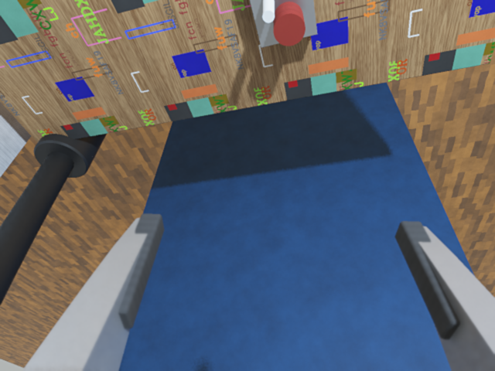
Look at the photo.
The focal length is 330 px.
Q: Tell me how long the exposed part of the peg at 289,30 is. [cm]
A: 3.4
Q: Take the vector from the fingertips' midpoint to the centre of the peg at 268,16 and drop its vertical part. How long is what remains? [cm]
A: 3.3
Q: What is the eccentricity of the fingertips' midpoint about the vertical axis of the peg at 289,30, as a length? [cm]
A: 6.1
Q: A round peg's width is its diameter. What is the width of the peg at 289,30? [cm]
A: 3.4
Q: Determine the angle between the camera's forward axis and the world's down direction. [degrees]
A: 47
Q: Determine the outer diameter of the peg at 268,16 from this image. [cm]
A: 1.2
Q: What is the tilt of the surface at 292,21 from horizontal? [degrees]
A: 0
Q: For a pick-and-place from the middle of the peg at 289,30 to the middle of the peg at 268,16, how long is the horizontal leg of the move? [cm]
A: 3.3
